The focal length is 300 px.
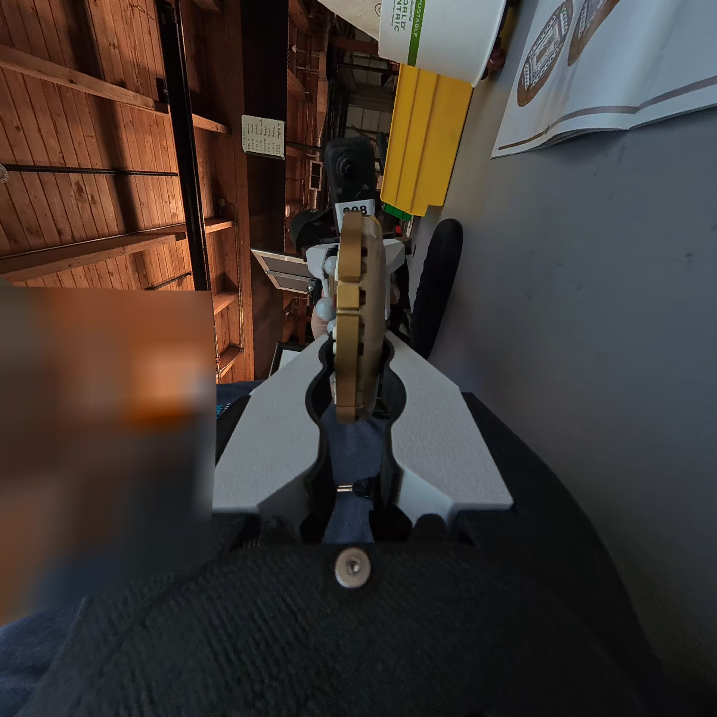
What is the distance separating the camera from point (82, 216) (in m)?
2.730

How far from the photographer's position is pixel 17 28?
2048 mm

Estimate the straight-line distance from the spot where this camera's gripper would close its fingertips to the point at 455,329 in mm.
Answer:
192

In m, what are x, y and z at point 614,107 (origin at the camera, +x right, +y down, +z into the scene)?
(0.103, -0.101, 0.121)

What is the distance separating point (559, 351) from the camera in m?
0.143

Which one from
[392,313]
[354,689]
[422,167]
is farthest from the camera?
[422,167]

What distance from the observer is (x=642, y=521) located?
9.2 cm

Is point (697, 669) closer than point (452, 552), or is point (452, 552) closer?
point (452, 552)

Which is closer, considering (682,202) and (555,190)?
(682,202)

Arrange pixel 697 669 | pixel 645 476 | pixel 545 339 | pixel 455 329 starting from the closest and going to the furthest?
pixel 697 669 < pixel 645 476 < pixel 545 339 < pixel 455 329

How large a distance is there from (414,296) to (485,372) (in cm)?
47.2

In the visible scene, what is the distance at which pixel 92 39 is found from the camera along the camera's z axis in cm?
255.3

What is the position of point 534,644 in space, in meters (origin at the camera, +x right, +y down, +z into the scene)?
(0.025, 0.040, 0.042)

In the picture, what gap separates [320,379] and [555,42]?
0.273 m

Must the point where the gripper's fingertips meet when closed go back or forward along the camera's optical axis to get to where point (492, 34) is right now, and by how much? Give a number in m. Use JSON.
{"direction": "forward", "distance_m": 0.125}

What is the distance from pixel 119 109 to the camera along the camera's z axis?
2.914 metres

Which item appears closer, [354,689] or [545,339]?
[354,689]

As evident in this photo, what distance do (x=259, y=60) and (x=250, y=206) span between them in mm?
1814

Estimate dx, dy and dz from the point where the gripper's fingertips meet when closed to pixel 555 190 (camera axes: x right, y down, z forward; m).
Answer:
(0.112, -0.082, 0.016)

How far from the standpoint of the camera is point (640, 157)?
0.377 ft

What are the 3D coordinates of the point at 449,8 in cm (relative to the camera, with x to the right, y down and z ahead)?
(8.3, -31.9, 27.4)

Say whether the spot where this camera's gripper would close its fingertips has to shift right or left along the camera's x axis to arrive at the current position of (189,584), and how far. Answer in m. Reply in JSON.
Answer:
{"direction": "left", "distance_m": 0.026}

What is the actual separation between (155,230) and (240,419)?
4.594m

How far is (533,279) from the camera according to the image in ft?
0.581

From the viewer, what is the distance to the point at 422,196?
0.470 metres

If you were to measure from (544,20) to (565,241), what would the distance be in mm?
199

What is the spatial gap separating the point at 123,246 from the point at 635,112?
375.3 centimetres
